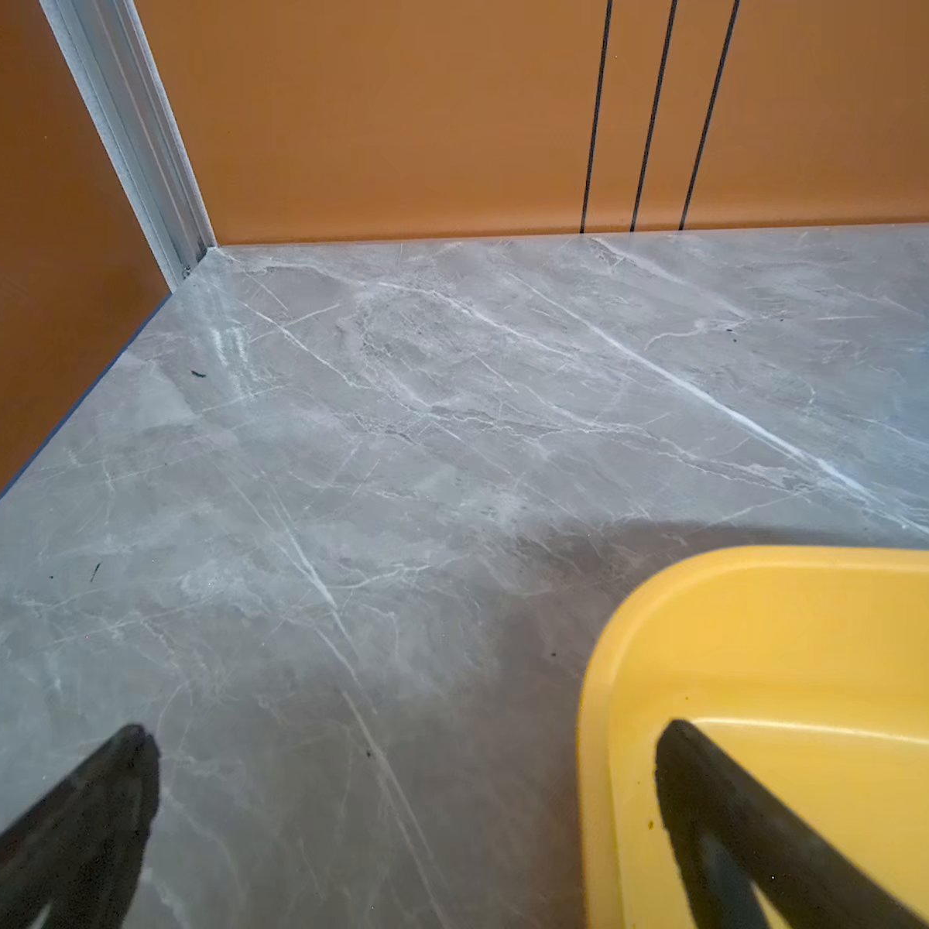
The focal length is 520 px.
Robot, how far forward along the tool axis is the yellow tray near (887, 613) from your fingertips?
Around 3 centimeters.
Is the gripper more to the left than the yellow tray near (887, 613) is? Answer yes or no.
Yes.
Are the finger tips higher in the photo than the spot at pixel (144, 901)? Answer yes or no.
Yes.
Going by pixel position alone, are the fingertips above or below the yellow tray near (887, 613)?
Below.
